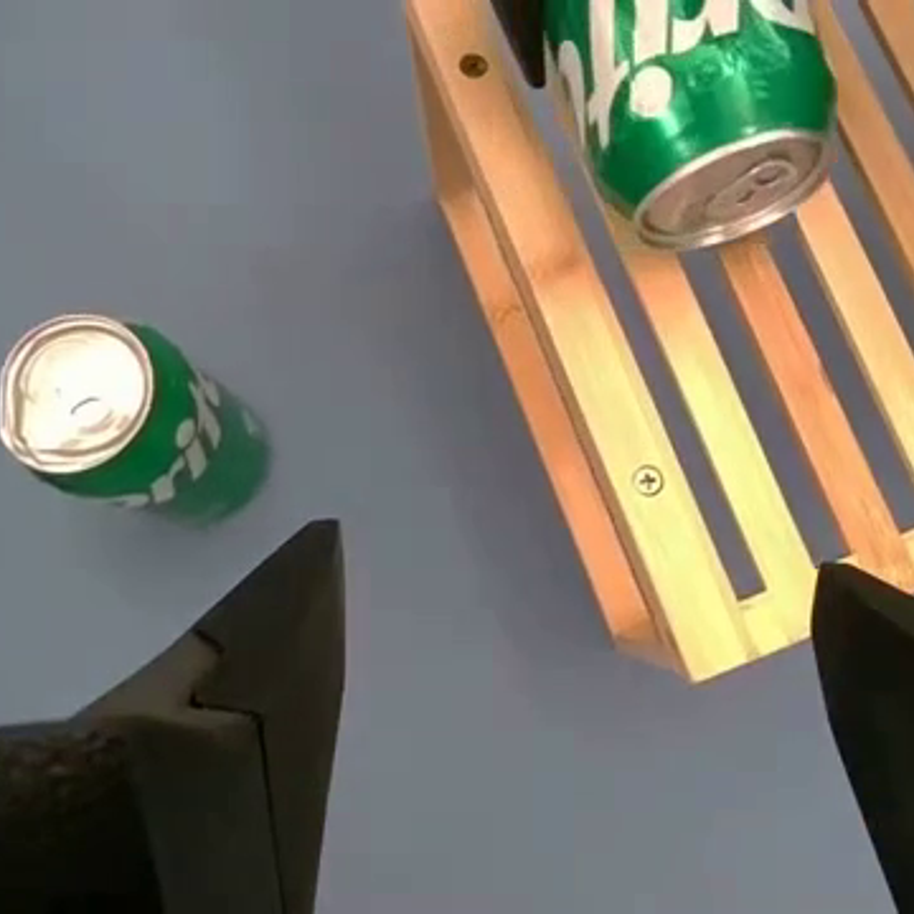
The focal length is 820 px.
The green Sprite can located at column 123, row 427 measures 6 cm across.
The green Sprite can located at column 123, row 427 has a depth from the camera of 27 cm.
